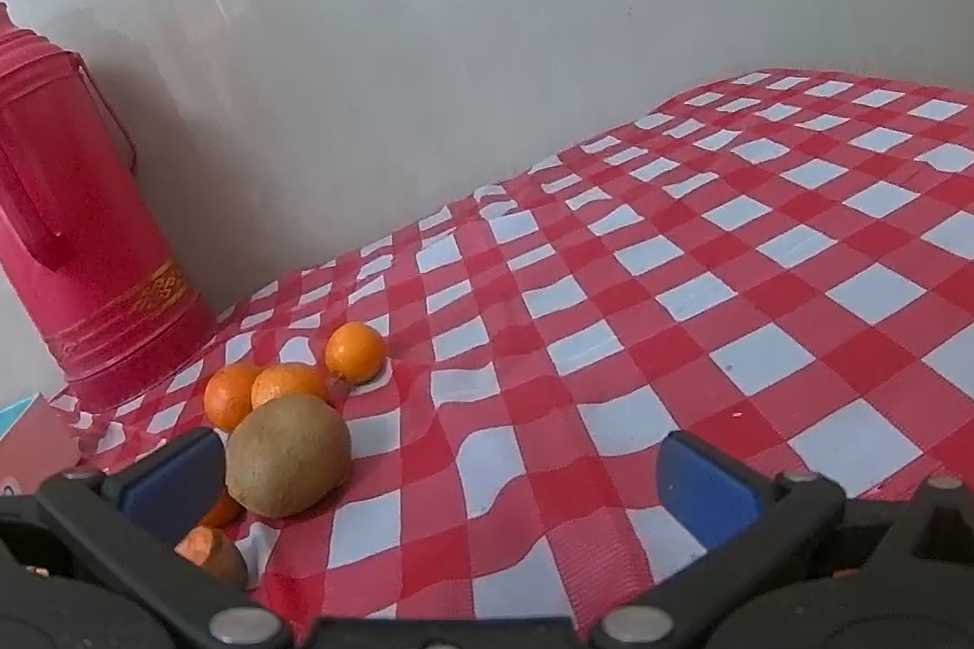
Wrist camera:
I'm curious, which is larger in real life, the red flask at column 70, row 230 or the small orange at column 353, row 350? The red flask.
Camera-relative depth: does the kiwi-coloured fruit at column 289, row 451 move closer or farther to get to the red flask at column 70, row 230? Farther.
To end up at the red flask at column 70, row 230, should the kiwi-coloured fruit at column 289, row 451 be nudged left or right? Left.
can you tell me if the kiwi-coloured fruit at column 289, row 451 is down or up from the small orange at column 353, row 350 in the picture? Down.
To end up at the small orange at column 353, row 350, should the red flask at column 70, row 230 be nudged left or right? Right.
